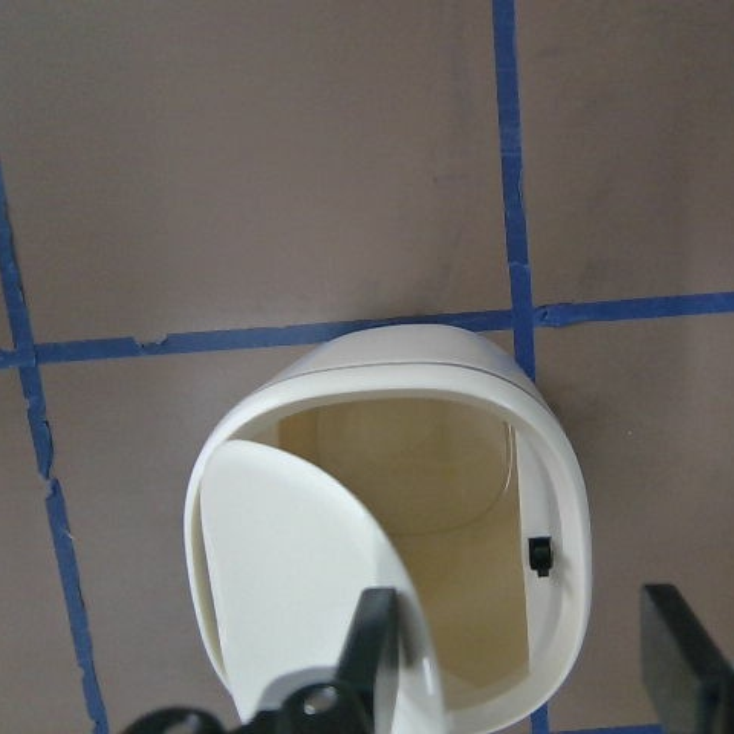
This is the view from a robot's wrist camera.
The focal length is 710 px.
Do I correct left or right to get aligned with the raised lid @ (286, 566)? Return JSON.
=> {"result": "left"}
Along the approach vector, what's the offset from the TCP to the raised lid @ (286, 566)? (in mm) Roughly is fine. Return JSON.
=> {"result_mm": 41}
